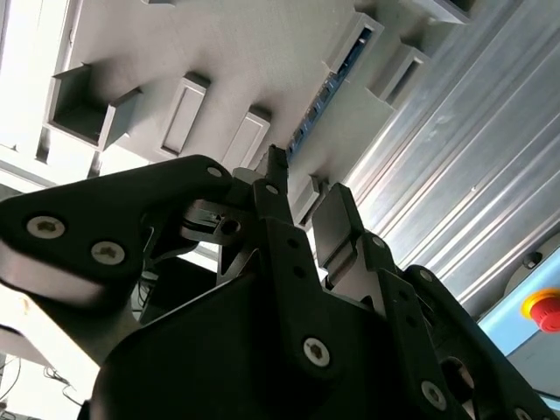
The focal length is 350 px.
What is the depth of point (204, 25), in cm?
21.5
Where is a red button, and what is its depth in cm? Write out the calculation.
Position in the image: (545, 311)
Edges: (545, 298), (545, 331)
Span in pixels = 331 − 298 = 33 px
Real span ≈ 2.7 cm
Depth = focal length × real span / span in pixels = 350 × 2.7 / 33 = 28.6 cm
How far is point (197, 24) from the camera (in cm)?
21.5
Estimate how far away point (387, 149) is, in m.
0.264
